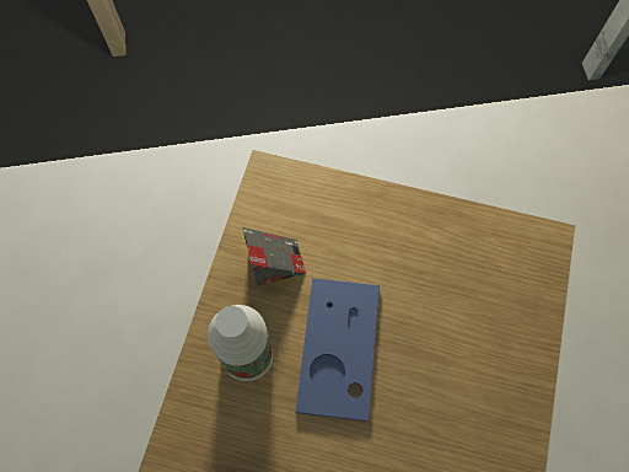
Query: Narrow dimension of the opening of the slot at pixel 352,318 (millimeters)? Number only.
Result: 11
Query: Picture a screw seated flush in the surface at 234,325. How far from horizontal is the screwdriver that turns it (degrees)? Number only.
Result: 90
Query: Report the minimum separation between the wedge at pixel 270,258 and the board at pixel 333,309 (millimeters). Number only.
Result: 11
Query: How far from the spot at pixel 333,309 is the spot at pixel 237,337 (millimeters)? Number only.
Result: 176
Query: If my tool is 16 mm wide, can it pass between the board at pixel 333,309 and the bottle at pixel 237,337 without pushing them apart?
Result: Yes.
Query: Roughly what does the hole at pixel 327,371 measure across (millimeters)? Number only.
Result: 40
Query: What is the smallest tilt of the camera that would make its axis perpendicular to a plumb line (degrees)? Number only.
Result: 67
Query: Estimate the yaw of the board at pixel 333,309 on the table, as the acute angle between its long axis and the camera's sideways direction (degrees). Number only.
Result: 83
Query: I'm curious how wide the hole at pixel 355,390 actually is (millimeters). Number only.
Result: 17
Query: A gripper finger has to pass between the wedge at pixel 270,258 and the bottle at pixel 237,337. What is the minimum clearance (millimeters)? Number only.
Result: 54
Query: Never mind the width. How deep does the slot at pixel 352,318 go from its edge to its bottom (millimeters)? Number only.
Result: 5
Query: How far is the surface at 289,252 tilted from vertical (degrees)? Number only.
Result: 38
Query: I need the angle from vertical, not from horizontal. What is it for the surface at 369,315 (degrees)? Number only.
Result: 90
